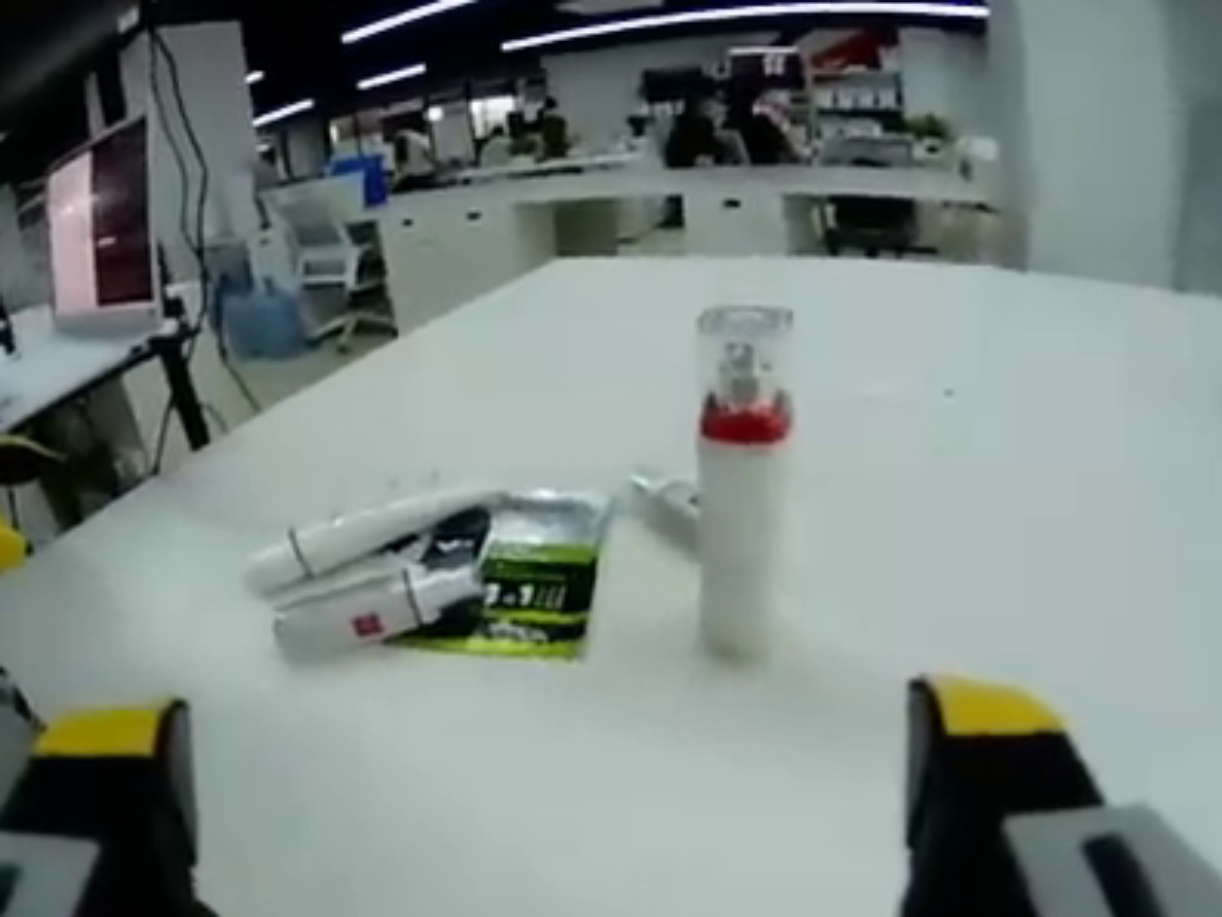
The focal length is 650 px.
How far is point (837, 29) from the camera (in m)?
4.660
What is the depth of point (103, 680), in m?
0.309
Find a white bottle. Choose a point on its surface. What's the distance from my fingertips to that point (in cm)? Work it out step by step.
Where the fingertips would meet: pixel (600, 673), depth ≈ 12.8 cm
White bottle: pixel (748, 412), depth ≈ 25.3 cm
Forward = object depth - fingertip depth = 25.3 - 12.8 = 12.5 cm
Right of the fingertips ≈ 7.0 cm
Down from the fingertips ≈ -5.4 cm
Straight-line distance = √(forward² + right² + down²) = √(12.5² + 7.0² + (-5.4)²) = 15.3 cm
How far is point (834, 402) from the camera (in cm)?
53.2
